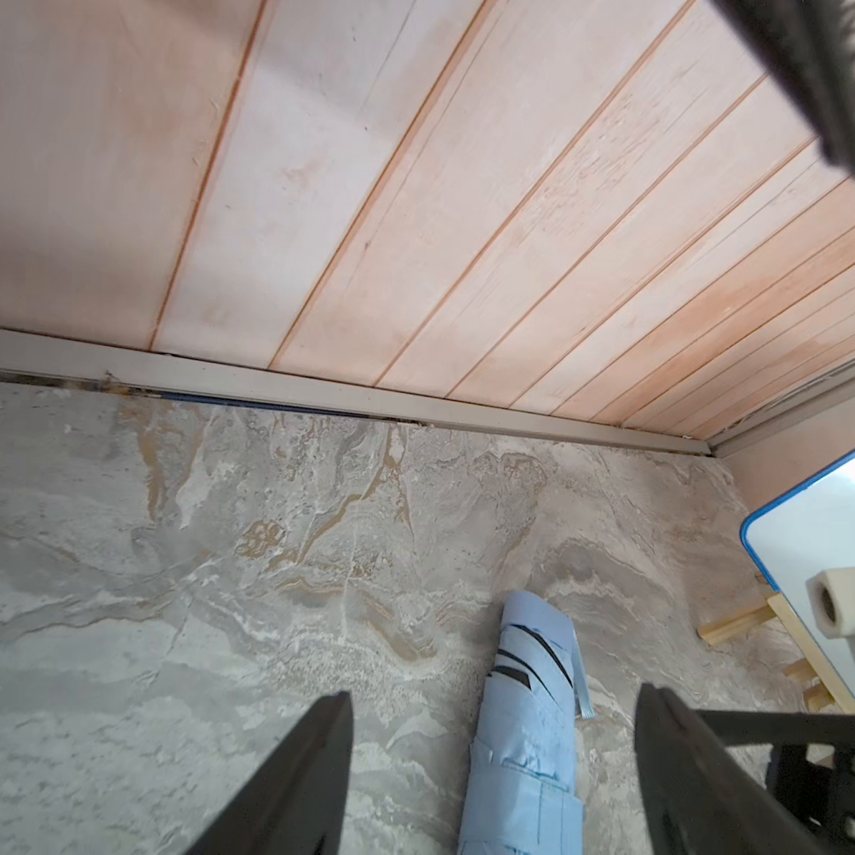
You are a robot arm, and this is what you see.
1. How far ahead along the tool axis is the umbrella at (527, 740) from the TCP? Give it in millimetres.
Around 97 millimetres to go.
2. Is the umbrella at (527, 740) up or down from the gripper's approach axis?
You'd move down.
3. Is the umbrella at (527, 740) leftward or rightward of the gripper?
Looks like right.
